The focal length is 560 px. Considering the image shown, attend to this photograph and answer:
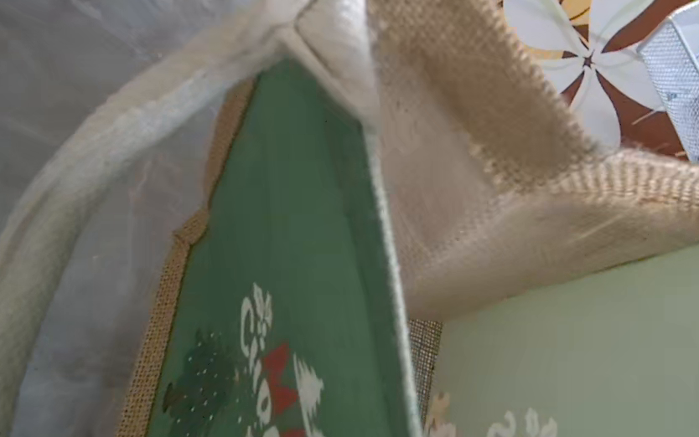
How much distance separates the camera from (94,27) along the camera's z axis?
1.283ft

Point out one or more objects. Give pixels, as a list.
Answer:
- pouch [280, 253]

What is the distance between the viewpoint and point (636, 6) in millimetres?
592

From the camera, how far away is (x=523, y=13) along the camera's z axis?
681mm

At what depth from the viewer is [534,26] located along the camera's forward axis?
26.41 inches

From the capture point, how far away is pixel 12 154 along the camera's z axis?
327 millimetres

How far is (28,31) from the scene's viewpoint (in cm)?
35.8

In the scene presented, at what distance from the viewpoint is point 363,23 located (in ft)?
0.314

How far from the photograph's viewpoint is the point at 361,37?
0.096 meters
